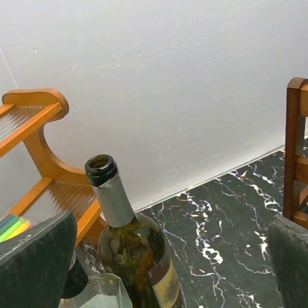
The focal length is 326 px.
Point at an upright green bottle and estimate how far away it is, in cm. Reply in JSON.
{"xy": [136, 255], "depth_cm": 33.5}
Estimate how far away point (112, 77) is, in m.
0.553
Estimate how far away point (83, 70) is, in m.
0.529
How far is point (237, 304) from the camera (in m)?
0.473
